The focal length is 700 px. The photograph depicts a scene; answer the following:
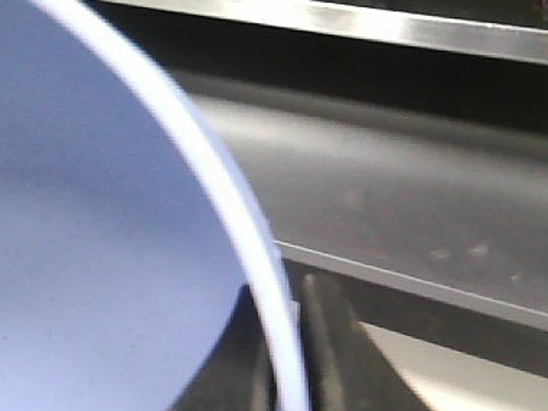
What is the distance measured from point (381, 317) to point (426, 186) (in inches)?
2.54

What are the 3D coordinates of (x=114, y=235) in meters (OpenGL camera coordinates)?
(-0.032, -0.006, -0.145)

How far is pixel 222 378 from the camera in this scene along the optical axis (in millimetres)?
86

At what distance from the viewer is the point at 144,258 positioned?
0.471 feet

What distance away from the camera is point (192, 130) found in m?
0.089

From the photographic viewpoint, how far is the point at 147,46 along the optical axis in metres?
0.400

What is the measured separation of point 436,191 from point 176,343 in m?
0.214

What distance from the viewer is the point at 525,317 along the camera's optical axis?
30.2 centimetres

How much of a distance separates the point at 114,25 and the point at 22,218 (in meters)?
0.272

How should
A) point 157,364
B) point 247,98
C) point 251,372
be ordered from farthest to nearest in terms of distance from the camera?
point 247,98, point 157,364, point 251,372

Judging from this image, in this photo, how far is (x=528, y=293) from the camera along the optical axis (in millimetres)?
311

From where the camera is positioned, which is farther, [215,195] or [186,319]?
[186,319]

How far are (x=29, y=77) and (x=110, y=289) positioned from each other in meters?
0.046

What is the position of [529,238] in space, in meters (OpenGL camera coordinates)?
(0.114, -0.015, -0.315)

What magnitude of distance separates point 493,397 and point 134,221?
0.288m

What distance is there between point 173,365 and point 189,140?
69 mm

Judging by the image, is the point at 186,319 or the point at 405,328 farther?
the point at 405,328

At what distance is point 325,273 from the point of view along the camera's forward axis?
341 mm

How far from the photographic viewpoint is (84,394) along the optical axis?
0.151 meters

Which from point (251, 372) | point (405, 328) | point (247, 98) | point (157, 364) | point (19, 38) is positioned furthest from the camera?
point (247, 98)

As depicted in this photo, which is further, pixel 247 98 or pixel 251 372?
pixel 247 98

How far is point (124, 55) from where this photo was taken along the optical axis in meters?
0.088

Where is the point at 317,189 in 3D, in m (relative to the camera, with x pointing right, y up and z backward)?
(0.022, 0.008, -0.352)
